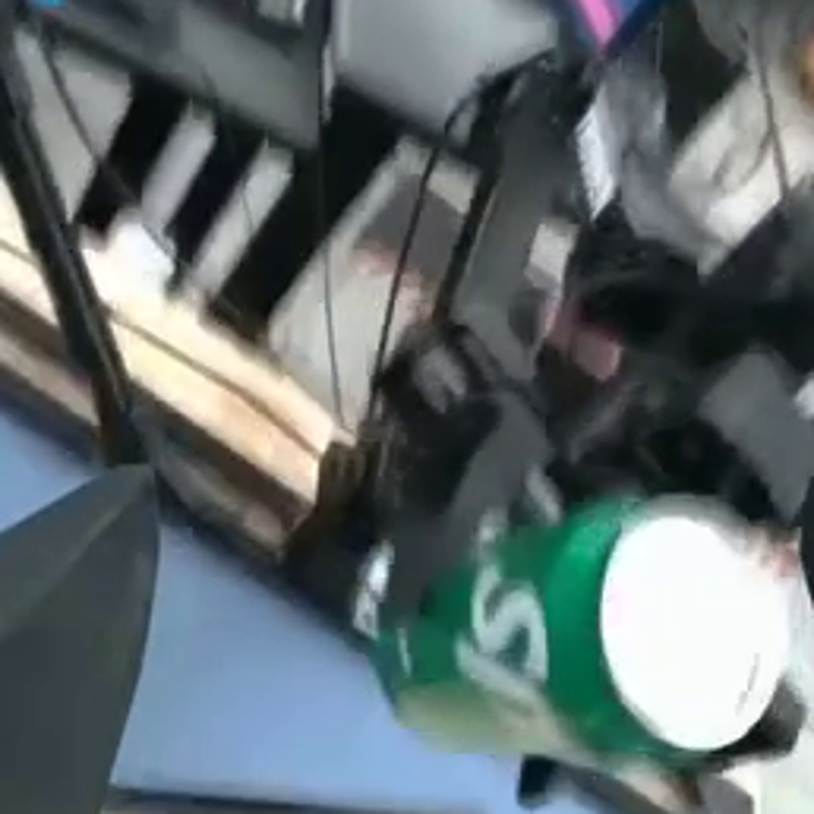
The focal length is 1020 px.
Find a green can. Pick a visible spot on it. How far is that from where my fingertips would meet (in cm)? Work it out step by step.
Where the fingertips would meet: at (503, 515), depth ≈ 10.9 cm
Green can: at (588, 651), depth ≈ 25.4 cm
Ahead = object depth - fingertip depth = 25.4 - 10.9 = 14.5 cm
Right of the fingertips ≈ 3.5 cm
Down from the fingertips ≈ 5.9 cm
Distance = √(ahead² + right² + down²) = √(14.5² + 3.5² + 5.9²) = 16.0 cm
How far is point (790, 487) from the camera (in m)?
0.363
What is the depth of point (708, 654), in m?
0.255
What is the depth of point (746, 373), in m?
0.371
